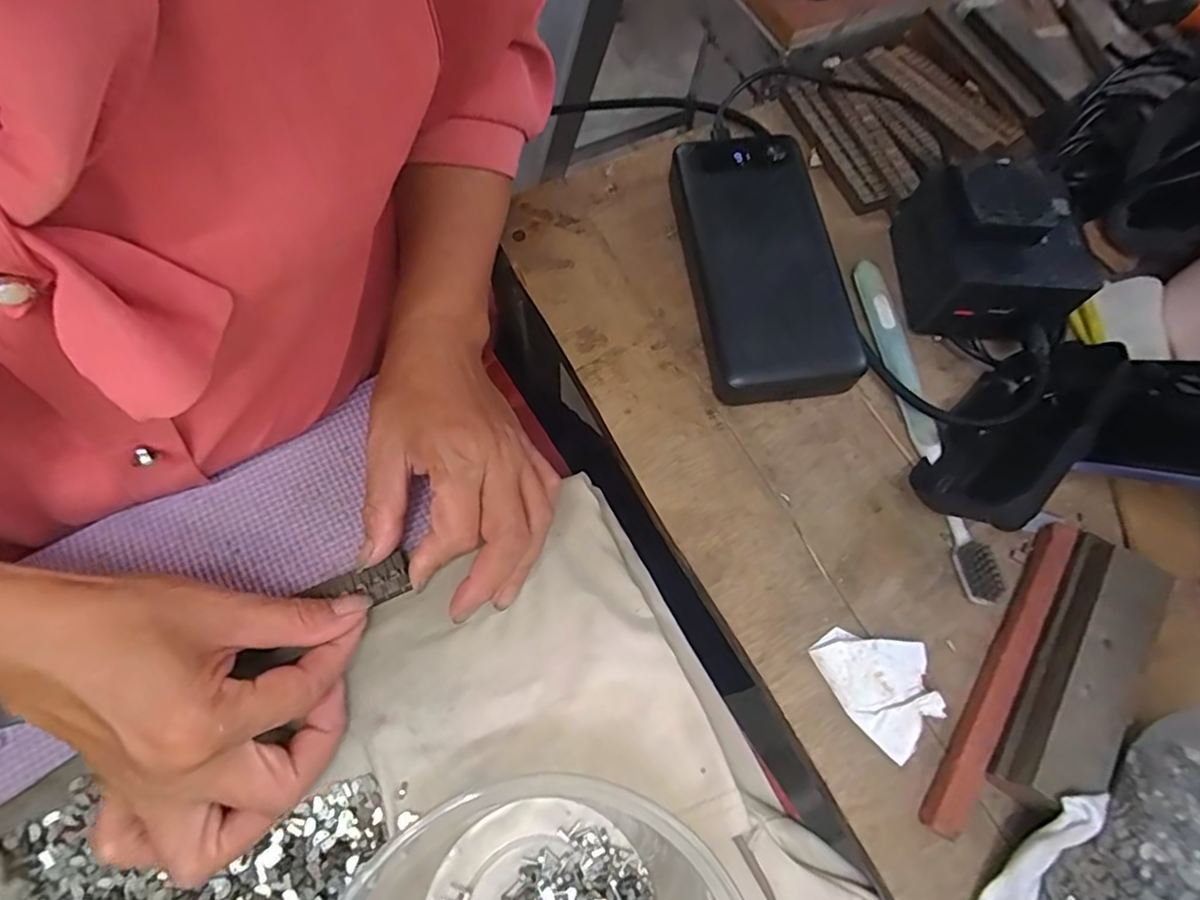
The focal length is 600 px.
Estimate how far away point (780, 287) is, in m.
0.308
